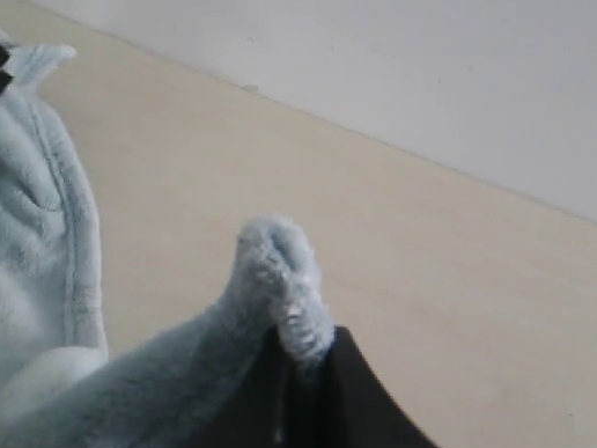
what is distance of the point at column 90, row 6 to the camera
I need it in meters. Maybe 0.727 m.
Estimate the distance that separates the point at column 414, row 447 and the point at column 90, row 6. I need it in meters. About 0.771 m apart.
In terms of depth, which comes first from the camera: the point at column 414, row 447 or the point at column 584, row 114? Going with the point at column 414, row 447.
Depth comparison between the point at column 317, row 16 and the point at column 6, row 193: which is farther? Looks like the point at column 317, row 16.
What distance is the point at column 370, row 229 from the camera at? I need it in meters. I'd say 0.576 m.
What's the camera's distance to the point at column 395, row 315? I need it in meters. Its depth is about 0.499 m.
